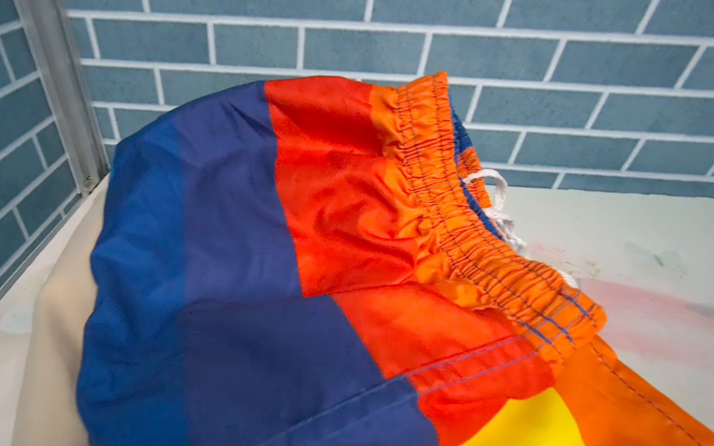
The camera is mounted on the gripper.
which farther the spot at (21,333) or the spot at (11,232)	the spot at (11,232)
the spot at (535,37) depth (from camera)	16.6 inches
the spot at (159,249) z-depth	8.1 inches
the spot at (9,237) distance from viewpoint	12.0 inches
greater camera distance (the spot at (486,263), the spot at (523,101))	the spot at (523,101)
